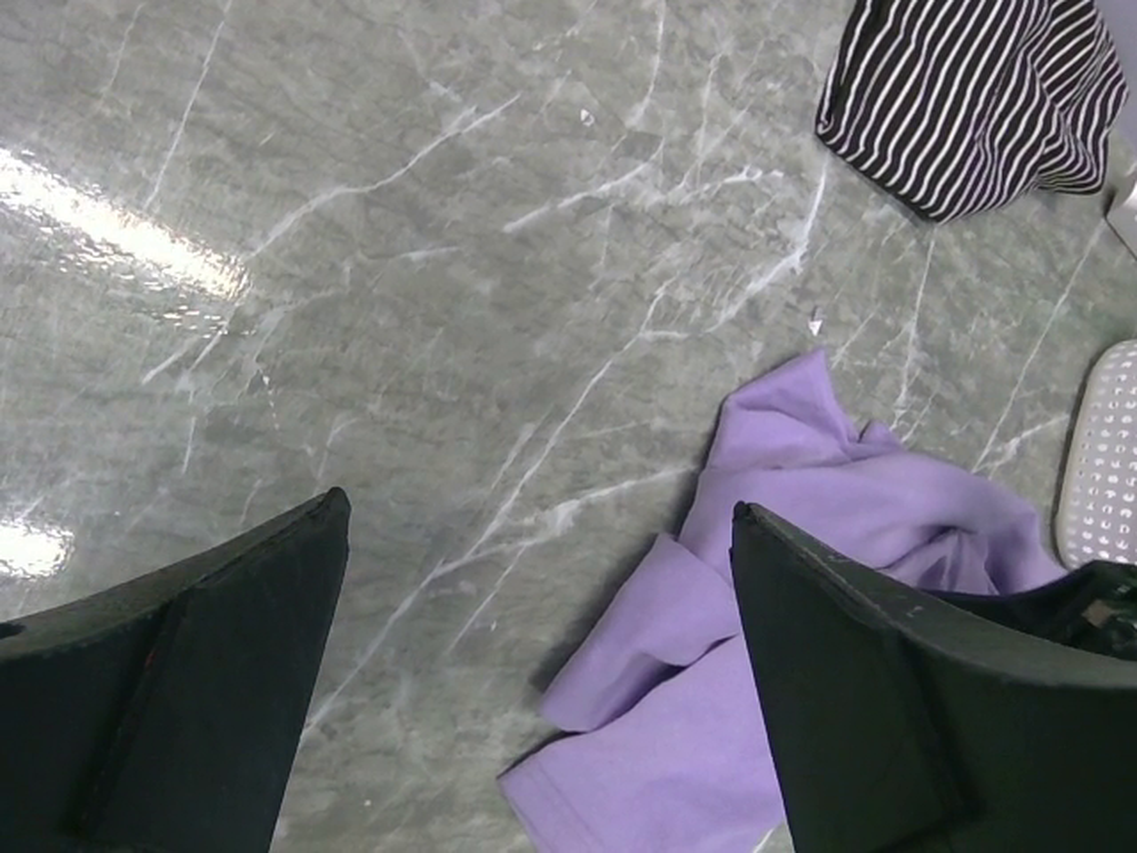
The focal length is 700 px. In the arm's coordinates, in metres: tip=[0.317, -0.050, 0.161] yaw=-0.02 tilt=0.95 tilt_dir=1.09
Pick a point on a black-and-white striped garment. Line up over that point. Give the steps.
Black-and-white striped garment: pixel (969, 105)
Spot straight below the gripper: (359, 453)
Offset right in the image ≈ 0.345 m
Offset up in the image ≈ 0.195 m
Image right, in the arm's axes = (cos(yaw), sin(yaw)) = (cos(-0.02), sin(-0.02)) = (1.000, -0.020)
Image up, in the arm's axes = (-sin(yaw), cos(yaw)) = (0.020, 1.000)
Move = offset right · image right + offset up · image up = 0.345 · (1.000, -0.020) + 0.195 · (0.020, 1.000) = (0.349, 0.188) m
Target = tip + move = (0.317, -0.050) + (0.349, 0.188) = (0.666, 0.138) m
Distance to move = √(0.349² + 0.188²) = 0.396 m
Already lined up (within 0.02 m)? 0.396 ≥ 0.02, so no
